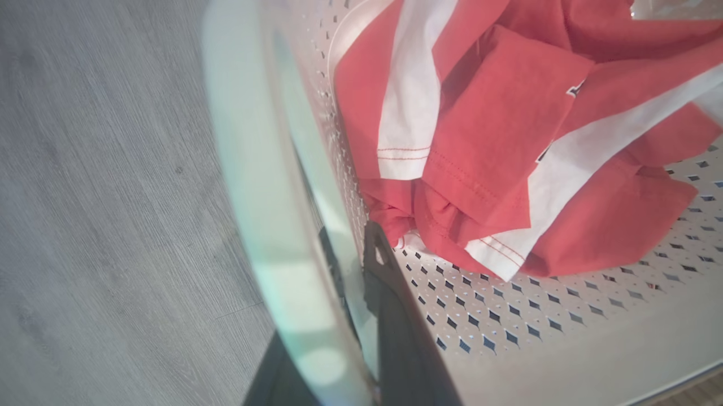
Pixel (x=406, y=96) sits 13.7 cm from the camera.
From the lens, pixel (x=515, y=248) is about 16.8 cm away.
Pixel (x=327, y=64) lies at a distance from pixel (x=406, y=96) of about 5.2 cm.
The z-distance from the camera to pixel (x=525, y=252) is 16.9 cm.
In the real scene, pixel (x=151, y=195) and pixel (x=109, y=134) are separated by 9.7 cm, point to point.
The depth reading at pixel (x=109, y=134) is 36.2 cm.
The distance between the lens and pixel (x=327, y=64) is 15.6 cm.
